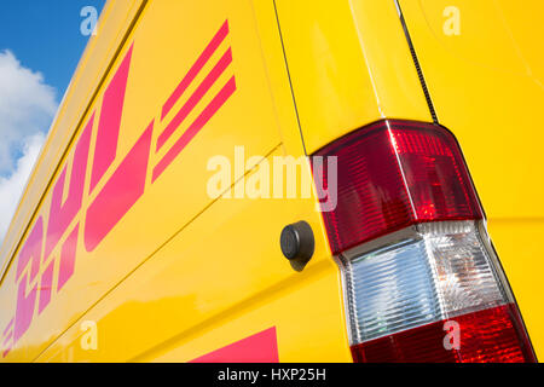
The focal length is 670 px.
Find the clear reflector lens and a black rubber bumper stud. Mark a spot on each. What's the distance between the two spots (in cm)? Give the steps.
Clear reflector lens: at (430, 298), depth ≈ 81.0 cm
Black rubber bumper stud: at (297, 243), depth ≈ 89.6 cm
Gap in the image plane ≈ 16.8 cm
Depth gap = 89.6 - 81.0 = 8.6 cm
Distance = sqrt(gap in the image plane^2 + depth gap^2) = sqrt(16.8^2 + 8.6^2) = 18.9 cm
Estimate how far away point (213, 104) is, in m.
1.143
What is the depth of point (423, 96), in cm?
91.5
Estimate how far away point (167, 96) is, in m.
1.314
